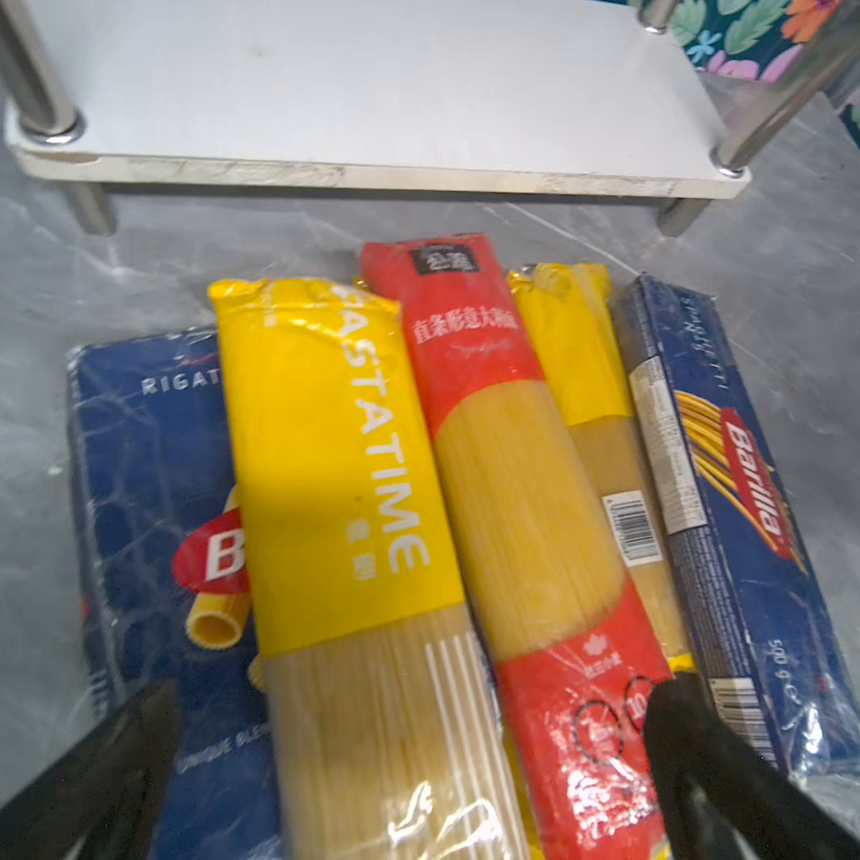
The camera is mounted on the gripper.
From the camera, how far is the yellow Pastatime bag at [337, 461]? 19.4 cm.
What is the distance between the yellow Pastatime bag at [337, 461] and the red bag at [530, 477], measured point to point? 9.3 cm.
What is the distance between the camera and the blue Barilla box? 20.3 cm.
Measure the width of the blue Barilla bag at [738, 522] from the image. 6.8 cm.
